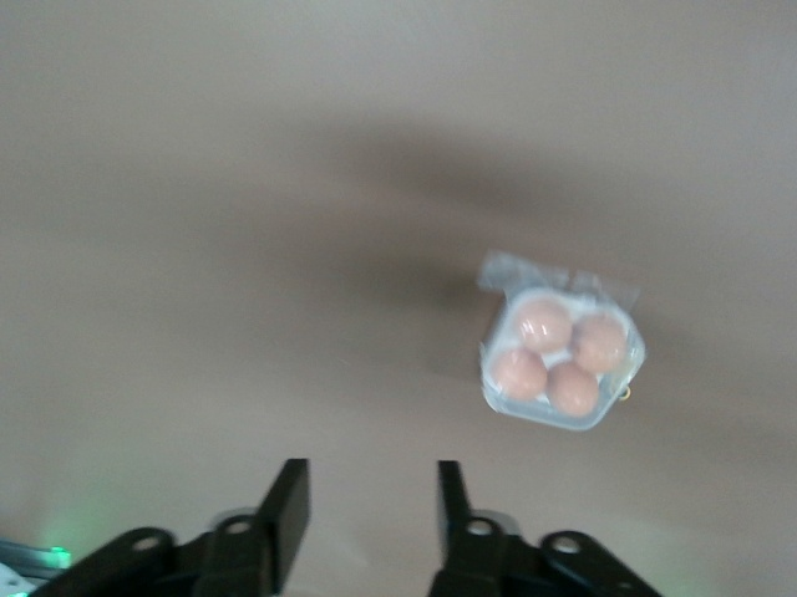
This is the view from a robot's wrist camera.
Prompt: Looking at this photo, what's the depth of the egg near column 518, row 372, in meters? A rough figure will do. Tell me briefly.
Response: The depth of the egg near column 518, row 372 is 0.38 meters.

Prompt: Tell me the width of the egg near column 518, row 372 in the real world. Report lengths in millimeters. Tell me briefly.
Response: In reality, the egg near column 518, row 372 is 45 millimeters wide.

